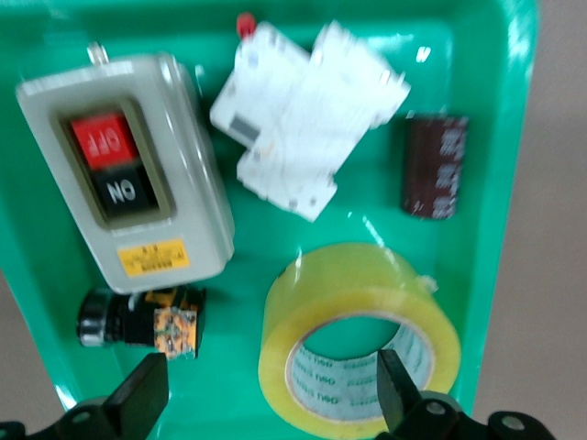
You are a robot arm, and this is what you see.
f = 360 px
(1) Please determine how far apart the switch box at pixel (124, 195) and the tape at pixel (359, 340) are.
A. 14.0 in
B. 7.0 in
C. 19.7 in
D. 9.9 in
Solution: B
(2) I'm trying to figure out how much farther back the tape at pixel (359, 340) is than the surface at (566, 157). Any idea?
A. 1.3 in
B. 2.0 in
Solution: B
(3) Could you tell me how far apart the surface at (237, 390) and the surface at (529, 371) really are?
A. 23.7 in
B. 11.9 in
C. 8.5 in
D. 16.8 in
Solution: C
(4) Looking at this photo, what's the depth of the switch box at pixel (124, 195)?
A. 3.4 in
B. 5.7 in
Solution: B
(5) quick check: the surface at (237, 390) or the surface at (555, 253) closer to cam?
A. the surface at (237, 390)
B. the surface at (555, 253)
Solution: B
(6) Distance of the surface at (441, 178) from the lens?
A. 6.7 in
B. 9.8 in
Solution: A
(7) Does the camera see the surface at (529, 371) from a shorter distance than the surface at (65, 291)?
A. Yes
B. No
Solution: B
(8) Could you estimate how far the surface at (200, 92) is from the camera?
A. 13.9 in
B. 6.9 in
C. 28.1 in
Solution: B
